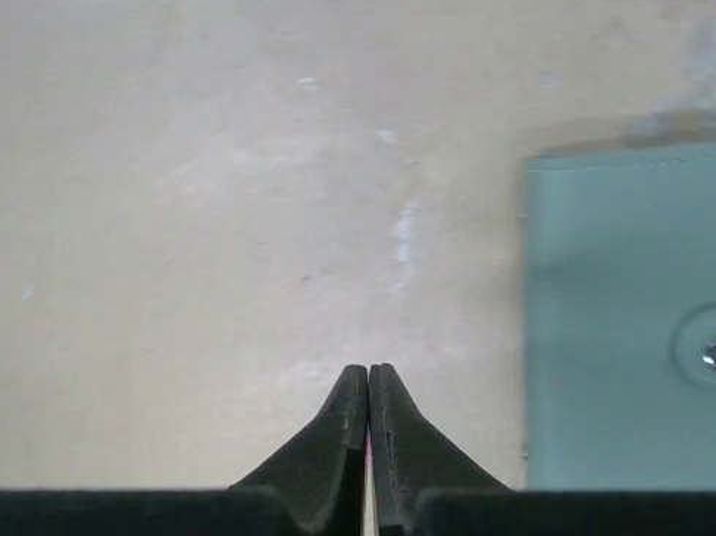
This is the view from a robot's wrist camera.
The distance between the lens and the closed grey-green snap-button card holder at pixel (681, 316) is 16.2 centimeters.
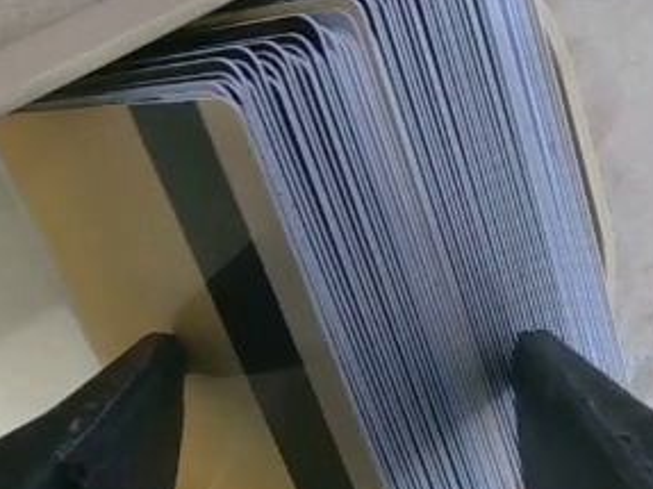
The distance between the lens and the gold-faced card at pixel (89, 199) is 14.5 centimeters.
